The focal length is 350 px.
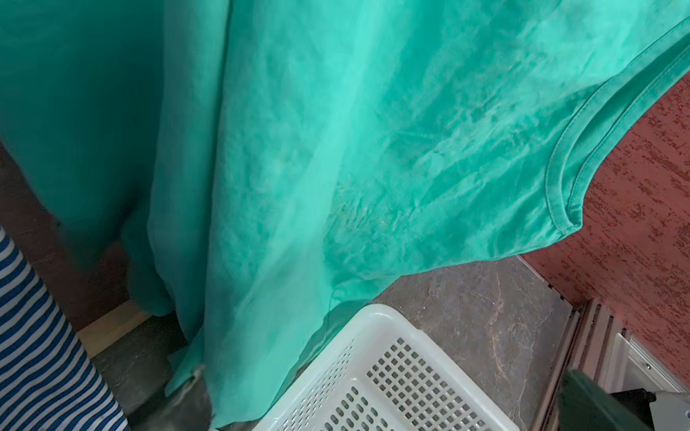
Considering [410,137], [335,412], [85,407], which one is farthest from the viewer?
[335,412]

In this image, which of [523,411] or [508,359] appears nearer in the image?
[523,411]

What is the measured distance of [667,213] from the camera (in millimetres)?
530

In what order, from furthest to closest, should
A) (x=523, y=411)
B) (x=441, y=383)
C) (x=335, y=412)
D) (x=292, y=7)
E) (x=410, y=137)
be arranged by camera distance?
1. (x=523, y=411)
2. (x=335, y=412)
3. (x=441, y=383)
4. (x=410, y=137)
5. (x=292, y=7)

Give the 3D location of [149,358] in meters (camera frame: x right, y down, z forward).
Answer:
(-0.200, 0.138, 0.406)

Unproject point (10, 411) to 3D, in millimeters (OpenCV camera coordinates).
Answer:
(-224, 123, 277)

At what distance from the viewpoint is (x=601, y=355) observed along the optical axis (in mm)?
595

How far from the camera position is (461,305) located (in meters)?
0.57

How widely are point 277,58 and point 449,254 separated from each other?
191mm

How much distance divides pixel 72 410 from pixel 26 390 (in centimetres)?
4.1

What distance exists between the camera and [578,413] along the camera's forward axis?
0.274 ft

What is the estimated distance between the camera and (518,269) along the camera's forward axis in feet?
2.16

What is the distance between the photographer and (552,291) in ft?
2.14

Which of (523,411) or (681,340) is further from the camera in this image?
(681,340)

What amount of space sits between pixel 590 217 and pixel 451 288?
0.31 m

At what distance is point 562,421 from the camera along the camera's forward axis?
0.09 meters

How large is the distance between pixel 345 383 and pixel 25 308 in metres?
0.30

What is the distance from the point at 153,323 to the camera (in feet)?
1.39

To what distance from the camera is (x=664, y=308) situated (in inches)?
23.21

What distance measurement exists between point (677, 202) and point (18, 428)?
2.682ft

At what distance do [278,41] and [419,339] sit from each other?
35.4 cm

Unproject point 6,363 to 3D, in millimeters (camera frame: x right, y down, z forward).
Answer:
(-219, 89, 265)
